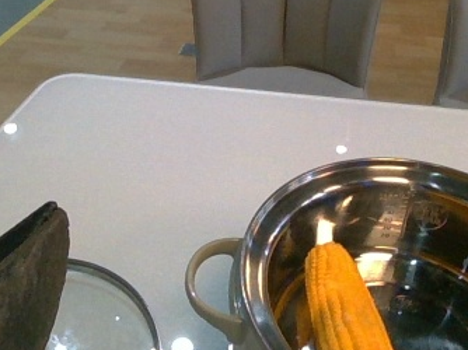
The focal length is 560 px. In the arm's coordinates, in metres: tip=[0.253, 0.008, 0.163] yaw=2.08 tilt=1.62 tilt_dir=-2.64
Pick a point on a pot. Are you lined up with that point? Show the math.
Pot: pixel (433, 235)
Where the gripper would land if it went straight down: below the image
Offset right in the image ~ 0.151 m
Offset up in the image ~ 0.268 m
Image right, in the arm's axes = (cos(yaw), sin(yaw)) = (cos(2.08), sin(2.08)) = (-0.487, 0.873)
Image up, in the arm's axes = (-sin(yaw), cos(yaw)) = (-0.873, -0.487)
Move = offset right * image right + offset up * image up = 0.151 * (-0.487, 0.873) + 0.268 * (-0.873, -0.487) = (-0.308, 0.001) m
Goal = tip + move = (0.253, 0.008) + (-0.308, 0.001) = (-0.055, 0.009) m
Distance to move = sqrt((-0.308)**2 + 0.001**2) = 0.308 m
Lined up (within 0.02 m)? 0.308 >= 0.02, so no
